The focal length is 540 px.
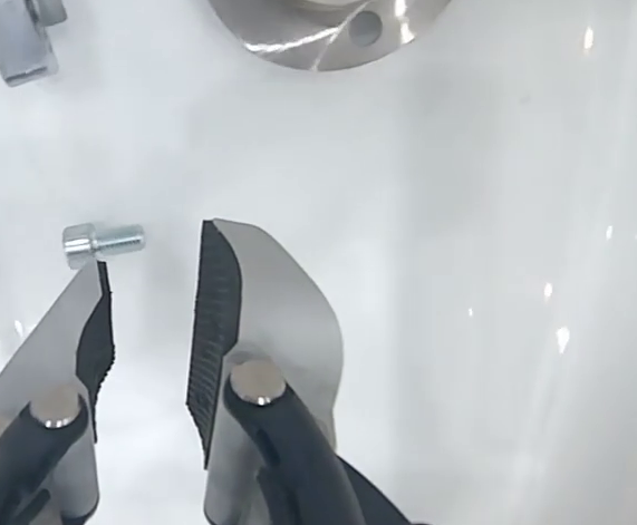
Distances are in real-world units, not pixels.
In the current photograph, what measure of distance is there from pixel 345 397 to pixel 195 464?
64mm

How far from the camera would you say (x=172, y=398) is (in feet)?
0.601

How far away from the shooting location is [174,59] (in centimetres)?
12.9

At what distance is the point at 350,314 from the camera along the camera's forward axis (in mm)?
170

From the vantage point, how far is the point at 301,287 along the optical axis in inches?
4.13

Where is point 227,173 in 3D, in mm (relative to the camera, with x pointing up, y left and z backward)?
(23, 25, -145)

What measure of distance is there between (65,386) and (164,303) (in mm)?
84

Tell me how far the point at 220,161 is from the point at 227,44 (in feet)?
0.102

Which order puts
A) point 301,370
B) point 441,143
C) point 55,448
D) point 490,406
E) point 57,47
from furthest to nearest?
point 490,406, point 441,143, point 57,47, point 301,370, point 55,448

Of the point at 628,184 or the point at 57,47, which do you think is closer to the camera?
the point at 57,47

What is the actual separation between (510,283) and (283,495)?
111mm

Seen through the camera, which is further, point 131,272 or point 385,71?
point 131,272

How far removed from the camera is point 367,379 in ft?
0.598

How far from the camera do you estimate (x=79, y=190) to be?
144mm

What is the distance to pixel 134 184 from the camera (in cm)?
14.4

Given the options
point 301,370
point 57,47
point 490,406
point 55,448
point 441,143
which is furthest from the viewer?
point 490,406

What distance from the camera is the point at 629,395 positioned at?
0.614 ft

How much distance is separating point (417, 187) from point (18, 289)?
125mm

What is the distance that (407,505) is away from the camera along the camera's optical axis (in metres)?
0.213

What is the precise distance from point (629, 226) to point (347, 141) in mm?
76

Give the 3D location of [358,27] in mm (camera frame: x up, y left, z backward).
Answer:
(51, -9, -121)

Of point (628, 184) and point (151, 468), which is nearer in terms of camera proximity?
point (628, 184)

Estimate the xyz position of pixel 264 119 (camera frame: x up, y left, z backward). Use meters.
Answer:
(0.036, 0.014, -0.139)
